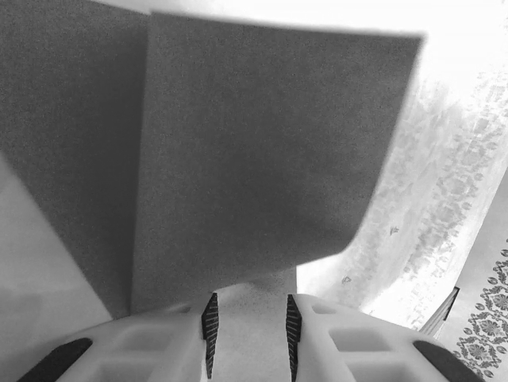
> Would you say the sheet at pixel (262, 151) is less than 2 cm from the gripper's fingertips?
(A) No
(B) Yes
A
